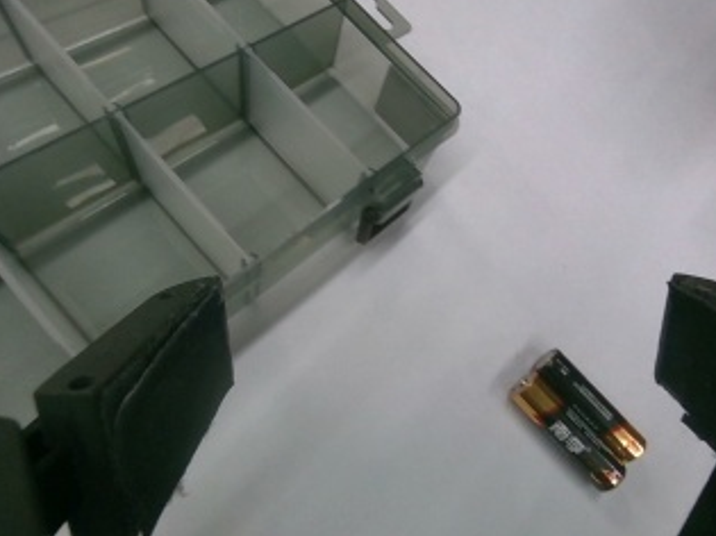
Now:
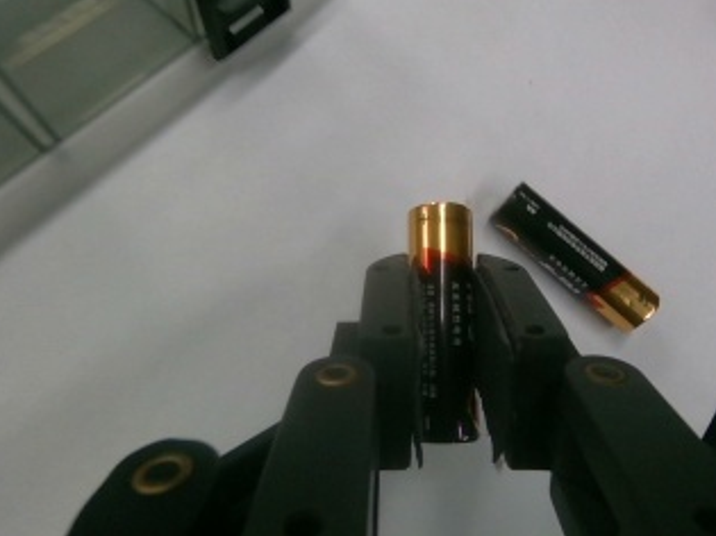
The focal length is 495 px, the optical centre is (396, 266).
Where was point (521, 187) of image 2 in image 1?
[557, 354]
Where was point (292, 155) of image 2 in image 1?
[402, 312]
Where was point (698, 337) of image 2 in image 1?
[672, 469]
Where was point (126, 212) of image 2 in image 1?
[293, 347]
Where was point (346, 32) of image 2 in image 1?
[442, 222]
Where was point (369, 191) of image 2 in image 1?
[451, 343]
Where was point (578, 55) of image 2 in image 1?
[599, 246]
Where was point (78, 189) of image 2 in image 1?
[263, 328]
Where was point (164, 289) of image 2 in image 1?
[315, 405]
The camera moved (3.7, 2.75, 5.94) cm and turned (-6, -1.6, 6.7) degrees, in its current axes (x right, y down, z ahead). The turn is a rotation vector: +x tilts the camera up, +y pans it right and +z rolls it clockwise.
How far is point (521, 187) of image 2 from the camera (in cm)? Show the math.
Match in image 1: (557, 354)
Lens distortion: small
With the camera's turn undone = (557, 354) rotated by (6, 1.6, -6.7) degrees = (577, 282)
Disparity in y = 282 - 187 = 95 px
Pixels from centre = 282 - 266 = 16 px
Depth = (focal length * move down - pixels from centre * move ahead) / disparity = (495 * 2.75 - 16 * 5.94) / 95 = (1361.25 - 95.04) / 95 = 1266.21 / 95 = 13.3 cm
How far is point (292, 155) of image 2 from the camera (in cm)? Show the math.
Match in image 1: (402, 312)
Lens distortion: small
With the camera's turn undone = (402, 312) rotated by (6, 1.6, -6.7) degrees = (418, 258)
Disparity in x = 418 - 292 = 126 px
Pixels from centre = 418 - 396 = 22 px
Depth = (focal length * move right - pixels from centre * move ahead) / disparity = (495 * 3.7 - 22 * 5.94) / 126 = (1831.5 - 130.68) / 126 = 1700.82 / 126 = 13.5 cm
